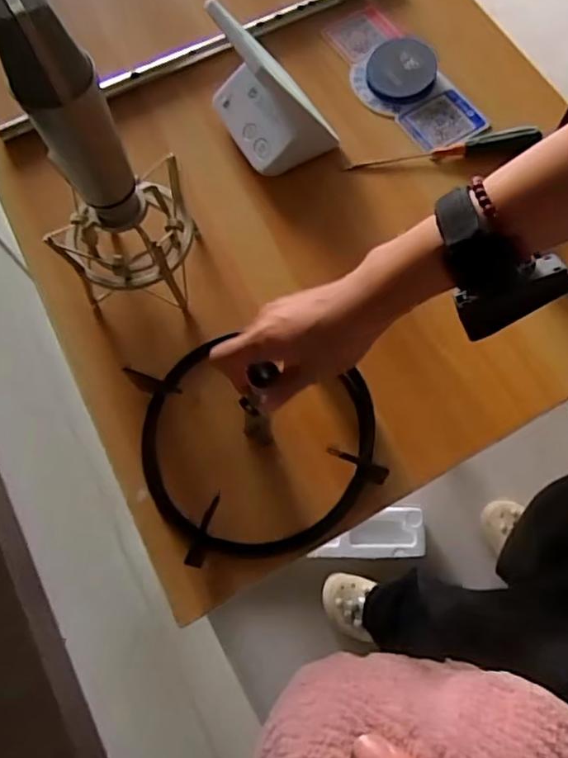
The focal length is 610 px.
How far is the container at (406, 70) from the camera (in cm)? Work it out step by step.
Edges: (365, 70), (438, 70)
Real size ≈ 8.3 cm
Size in pixels = 438 - 365 = 73 px
Distance from the camera = focal length × real size / size in pixels = 610 × 8.3 / 73 = 69.4 cm
